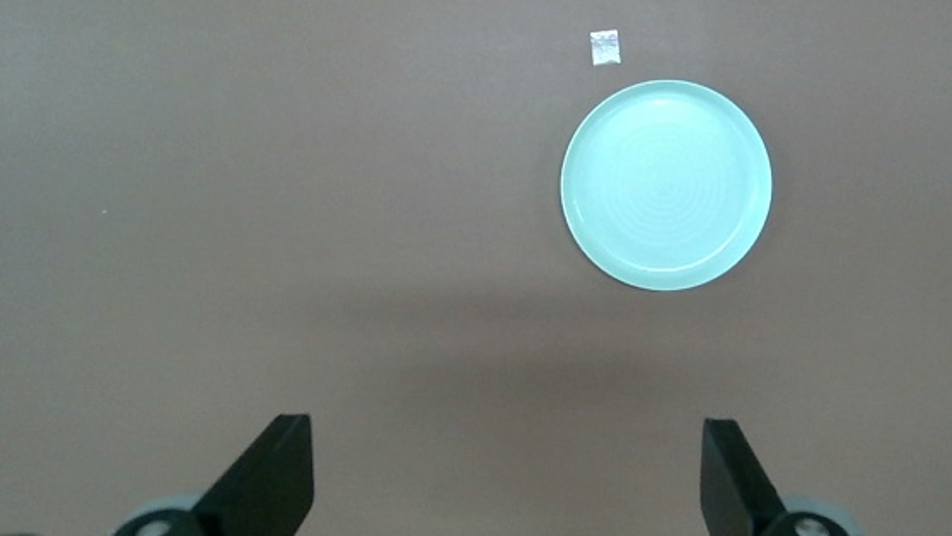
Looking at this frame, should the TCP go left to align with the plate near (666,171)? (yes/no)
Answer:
No.
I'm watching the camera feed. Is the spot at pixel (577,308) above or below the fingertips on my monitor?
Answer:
Above.
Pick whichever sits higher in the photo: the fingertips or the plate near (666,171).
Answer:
The plate near (666,171).
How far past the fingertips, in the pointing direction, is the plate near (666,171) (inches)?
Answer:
16.9in.
